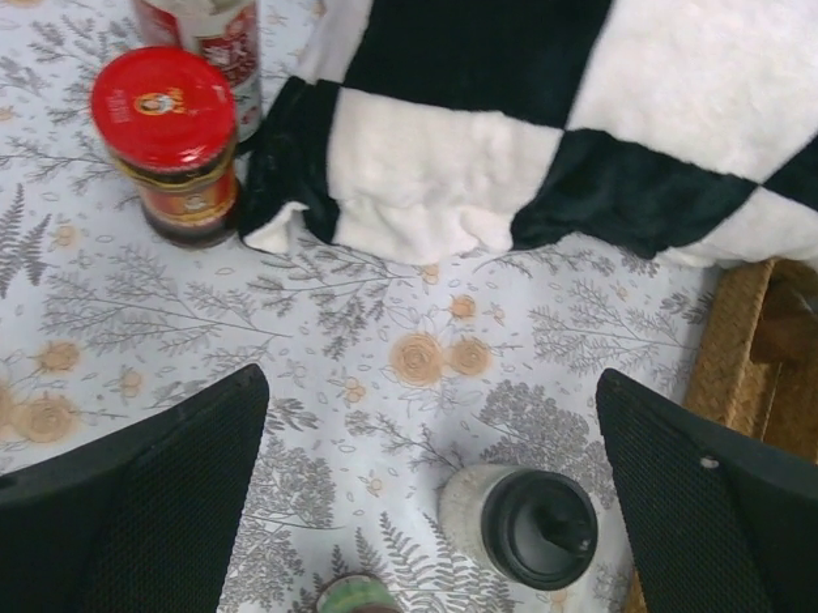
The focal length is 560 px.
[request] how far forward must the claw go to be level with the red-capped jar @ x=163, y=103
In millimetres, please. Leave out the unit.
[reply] 168
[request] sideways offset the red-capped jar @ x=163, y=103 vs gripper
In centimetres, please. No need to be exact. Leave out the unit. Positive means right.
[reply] -13
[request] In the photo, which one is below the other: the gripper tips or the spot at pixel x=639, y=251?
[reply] the gripper tips
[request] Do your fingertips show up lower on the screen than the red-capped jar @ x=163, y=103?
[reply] yes
